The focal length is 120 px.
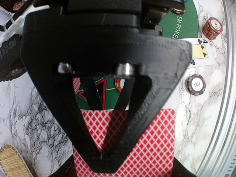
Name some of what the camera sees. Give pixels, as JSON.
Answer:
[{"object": "straw basket", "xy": [13, 164]}]

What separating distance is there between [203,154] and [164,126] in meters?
0.24

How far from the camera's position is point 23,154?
0.828ft

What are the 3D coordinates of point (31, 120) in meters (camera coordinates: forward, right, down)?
(0.253, -0.223, 0.073)

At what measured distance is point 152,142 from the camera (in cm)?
6.3

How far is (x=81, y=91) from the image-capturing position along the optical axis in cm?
23.6

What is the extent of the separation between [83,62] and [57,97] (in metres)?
0.02

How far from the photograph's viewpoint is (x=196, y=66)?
0.22 meters

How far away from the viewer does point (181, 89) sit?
219mm

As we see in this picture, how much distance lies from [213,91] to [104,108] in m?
0.23

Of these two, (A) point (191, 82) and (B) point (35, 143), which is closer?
(A) point (191, 82)

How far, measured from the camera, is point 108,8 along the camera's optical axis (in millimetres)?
35

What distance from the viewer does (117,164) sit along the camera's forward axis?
0.202ft

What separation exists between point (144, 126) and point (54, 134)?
261 mm

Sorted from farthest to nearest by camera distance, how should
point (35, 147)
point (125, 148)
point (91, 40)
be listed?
point (35, 147), point (125, 148), point (91, 40)

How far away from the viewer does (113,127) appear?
0.213ft

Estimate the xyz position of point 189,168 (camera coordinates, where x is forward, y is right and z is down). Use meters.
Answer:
(0.205, 0.150, 0.169)

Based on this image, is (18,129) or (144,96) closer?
(144,96)
